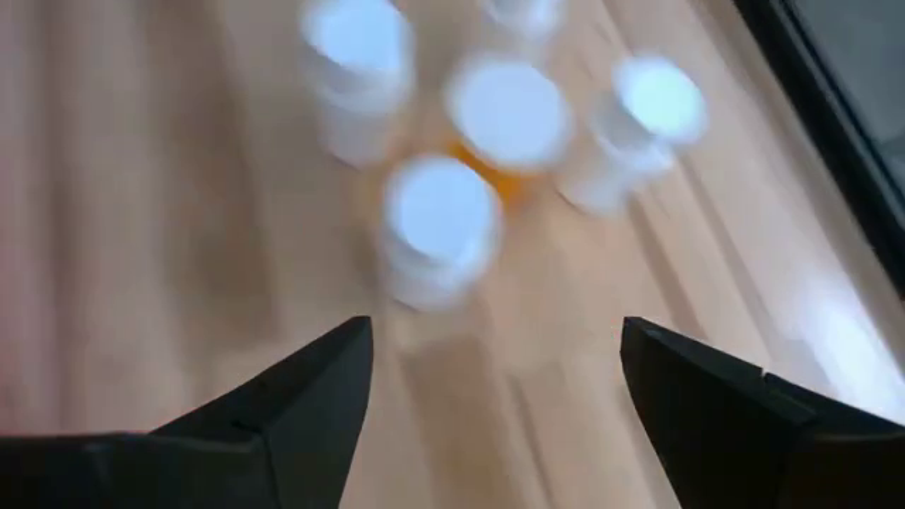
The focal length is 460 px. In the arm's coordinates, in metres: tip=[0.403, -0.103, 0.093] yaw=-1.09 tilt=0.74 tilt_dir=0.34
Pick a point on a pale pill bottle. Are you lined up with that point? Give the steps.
Pale pill bottle: pixel (439, 238)
Spot straight below the gripper: (456, 378)
Offset right in the image ≈ -0.014 m
Offset up in the image ≈ 0.034 m
Image right, in the arm's axes = (cos(yaw), sin(yaw)) = (cos(-1.09), sin(-1.09)) = (0.462, -0.887)
Image up, in the arm's axes = (-sin(yaw), cos(yaw)) = (0.887, 0.462)
Move = offset right × image right + offset up × image up = -0.014 × (0.462, -0.887) + 0.034 × (0.887, 0.462) = (0.024, 0.028) m
Goal = tip + move = (0.403, -0.103) + (0.024, 0.028) = (0.427, -0.075) m
Distance to move = √(0.024² + 0.028²) = 0.037 m
Lined up (within 0.02 m)? 0.037 ≥ 0.02, so no
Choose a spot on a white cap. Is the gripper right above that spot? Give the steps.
White cap: pixel (511, 113)
Spot straight below the gripper: (456, 378)
Offset right in the image ≈ 0.012 m
Offset up in the image ≈ 0.087 m
Image right, in the arm's axes = (cos(yaw), sin(yaw)) = (cos(-1.09), sin(-1.09)) = (0.462, -0.887)
Image up, in the arm's axes = (-sin(yaw), cos(yaw)) = (0.887, 0.462)
Move = offset right × image right + offset up × image up = 0.012 × (0.462, -0.887) + 0.087 × (0.887, 0.462) = (0.083, 0.030) m
Goal = tip + move = (0.403, -0.103) + (0.083, 0.030) = (0.486, -0.073) m
Distance to move = √(0.083² + 0.030²) = 0.088 m
Lined up (within 0.02 m)? 0.088 ≥ 0.02, so no
